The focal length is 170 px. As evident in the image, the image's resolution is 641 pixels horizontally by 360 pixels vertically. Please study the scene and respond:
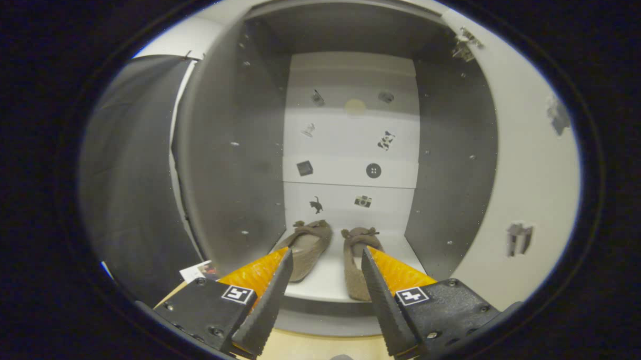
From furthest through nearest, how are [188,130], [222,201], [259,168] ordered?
[259,168] → [222,201] → [188,130]

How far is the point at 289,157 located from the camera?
43.5 centimetres

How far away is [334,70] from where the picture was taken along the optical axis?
1.265 feet

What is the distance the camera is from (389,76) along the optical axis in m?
0.371

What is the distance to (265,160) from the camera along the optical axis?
1.123ft

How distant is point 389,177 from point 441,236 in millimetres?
216

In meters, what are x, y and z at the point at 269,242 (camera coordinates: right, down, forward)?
(-0.118, 0.161, 0.356)

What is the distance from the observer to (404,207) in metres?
0.426

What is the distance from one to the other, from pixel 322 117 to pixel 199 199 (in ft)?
1.155

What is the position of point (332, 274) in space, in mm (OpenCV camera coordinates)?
(23, 220, 301)

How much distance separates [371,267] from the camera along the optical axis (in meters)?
0.113

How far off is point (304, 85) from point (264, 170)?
11.31 inches

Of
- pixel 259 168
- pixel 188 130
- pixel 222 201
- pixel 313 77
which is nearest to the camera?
pixel 188 130

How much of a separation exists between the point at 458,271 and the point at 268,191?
407mm

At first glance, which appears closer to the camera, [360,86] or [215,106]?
[215,106]

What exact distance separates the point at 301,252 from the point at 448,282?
0.257 meters

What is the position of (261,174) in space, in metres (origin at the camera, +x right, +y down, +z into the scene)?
(-0.117, -0.014, 0.330)

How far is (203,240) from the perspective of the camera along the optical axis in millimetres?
167

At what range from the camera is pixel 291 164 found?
0.437m

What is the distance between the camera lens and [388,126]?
15.60 inches

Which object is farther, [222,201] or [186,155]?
[222,201]

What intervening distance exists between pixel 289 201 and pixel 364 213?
0.669ft

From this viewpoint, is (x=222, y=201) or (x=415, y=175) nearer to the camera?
(x=222, y=201)
